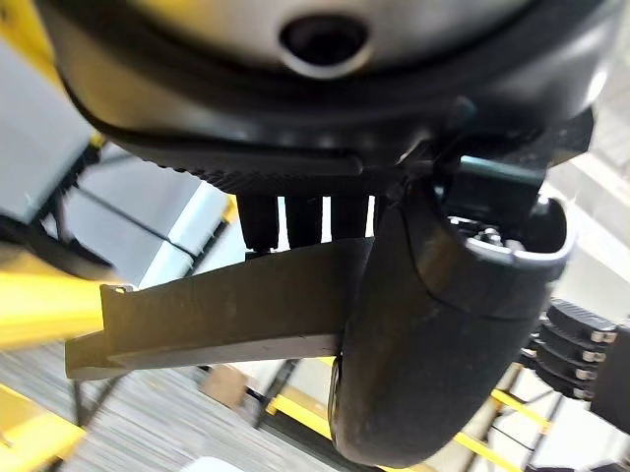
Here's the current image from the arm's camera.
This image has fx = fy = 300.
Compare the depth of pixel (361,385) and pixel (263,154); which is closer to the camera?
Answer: Pixel (263,154)
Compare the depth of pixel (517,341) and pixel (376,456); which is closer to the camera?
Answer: Pixel (517,341)
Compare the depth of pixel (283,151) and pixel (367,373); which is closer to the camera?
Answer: Pixel (283,151)
